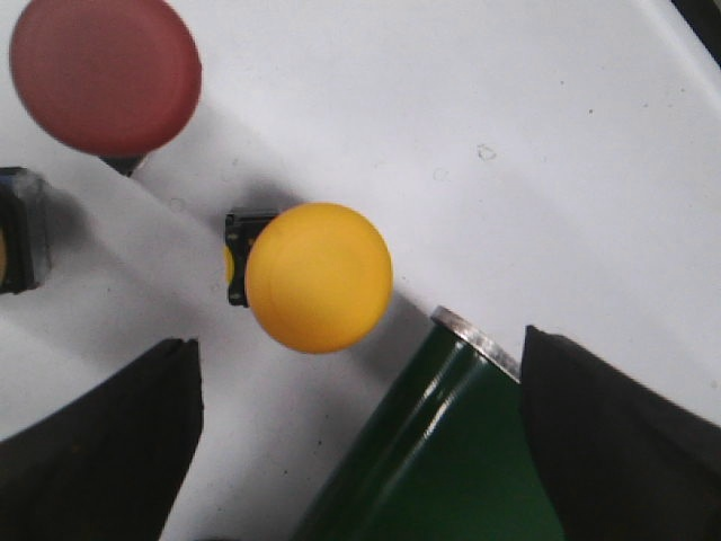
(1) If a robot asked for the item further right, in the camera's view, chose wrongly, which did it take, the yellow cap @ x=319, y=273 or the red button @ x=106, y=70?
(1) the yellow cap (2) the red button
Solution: 2
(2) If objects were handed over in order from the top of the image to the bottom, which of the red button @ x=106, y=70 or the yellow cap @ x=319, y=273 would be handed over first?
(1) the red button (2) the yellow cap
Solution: 1
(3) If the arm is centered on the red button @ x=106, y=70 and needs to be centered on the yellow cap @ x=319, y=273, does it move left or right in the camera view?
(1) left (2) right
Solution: 2
